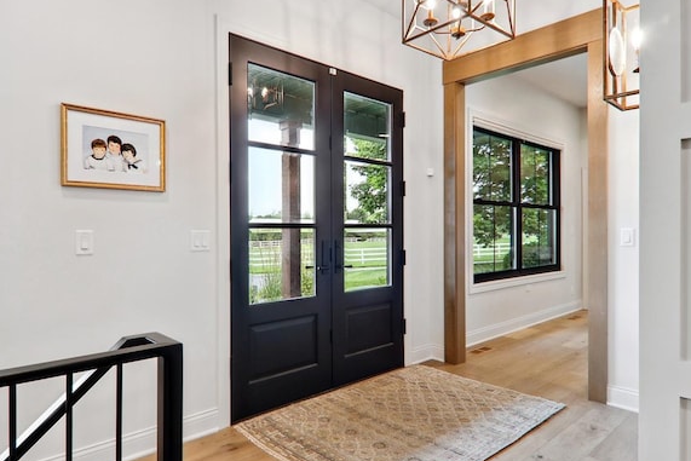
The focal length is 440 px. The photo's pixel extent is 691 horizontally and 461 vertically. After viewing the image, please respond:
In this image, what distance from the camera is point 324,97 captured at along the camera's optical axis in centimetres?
325

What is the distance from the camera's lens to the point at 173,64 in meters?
2.51

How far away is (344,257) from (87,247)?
177 cm

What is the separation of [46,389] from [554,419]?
2875 millimetres

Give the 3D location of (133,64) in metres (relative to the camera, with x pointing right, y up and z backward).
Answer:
(-1.15, 0.90, -2.36)

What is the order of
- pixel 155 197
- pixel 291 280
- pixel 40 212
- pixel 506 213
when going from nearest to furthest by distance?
pixel 40 212, pixel 155 197, pixel 291 280, pixel 506 213

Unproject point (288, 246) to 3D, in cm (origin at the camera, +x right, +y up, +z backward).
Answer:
(-40, -11, -306)

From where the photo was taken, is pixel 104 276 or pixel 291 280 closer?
pixel 104 276

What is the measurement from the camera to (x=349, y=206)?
347cm

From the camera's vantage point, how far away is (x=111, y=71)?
2288 mm

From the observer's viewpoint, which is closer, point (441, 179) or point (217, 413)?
point (217, 413)

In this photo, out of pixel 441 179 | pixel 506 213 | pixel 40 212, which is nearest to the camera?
pixel 40 212

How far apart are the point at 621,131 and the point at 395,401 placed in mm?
2421

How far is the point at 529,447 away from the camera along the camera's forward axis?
2.43 m

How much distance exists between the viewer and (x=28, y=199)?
6.67ft

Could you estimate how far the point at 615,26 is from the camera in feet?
7.13

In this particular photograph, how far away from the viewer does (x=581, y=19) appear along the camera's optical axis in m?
3.14

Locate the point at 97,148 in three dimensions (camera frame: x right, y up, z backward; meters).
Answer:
(-1.27, 0.42, -2.24)

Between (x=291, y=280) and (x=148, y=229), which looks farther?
(x=291, y=280)

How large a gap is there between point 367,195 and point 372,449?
1.92 m

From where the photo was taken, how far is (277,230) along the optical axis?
299 centimetres

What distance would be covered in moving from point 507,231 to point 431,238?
1.91 m

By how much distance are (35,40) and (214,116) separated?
3.04ft
